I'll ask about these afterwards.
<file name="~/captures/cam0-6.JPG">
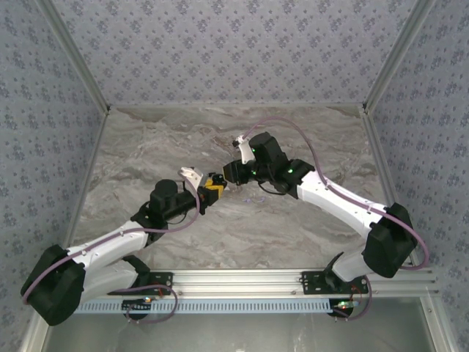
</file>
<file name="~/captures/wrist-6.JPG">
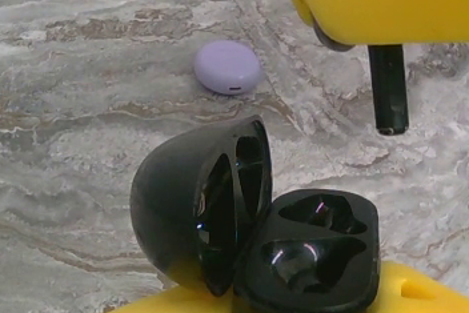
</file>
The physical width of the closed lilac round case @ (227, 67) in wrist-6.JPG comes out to 50 millimetres.
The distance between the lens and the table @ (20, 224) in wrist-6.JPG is 272 millimetres.
